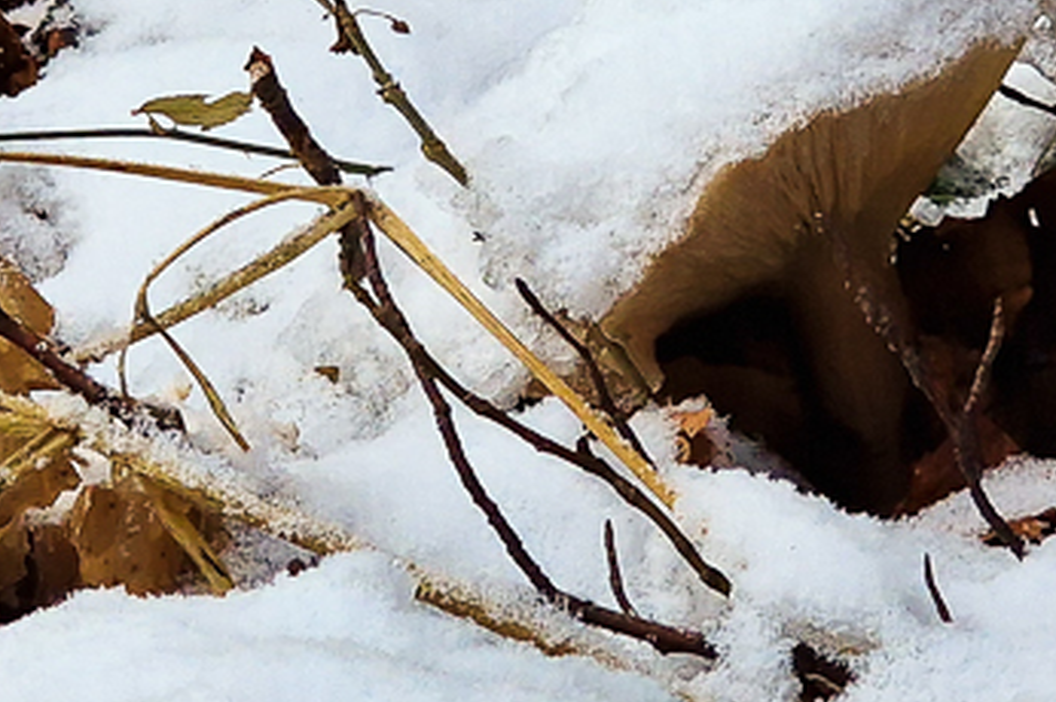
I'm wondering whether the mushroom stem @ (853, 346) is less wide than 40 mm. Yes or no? yes
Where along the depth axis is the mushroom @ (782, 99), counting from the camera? 656 mm
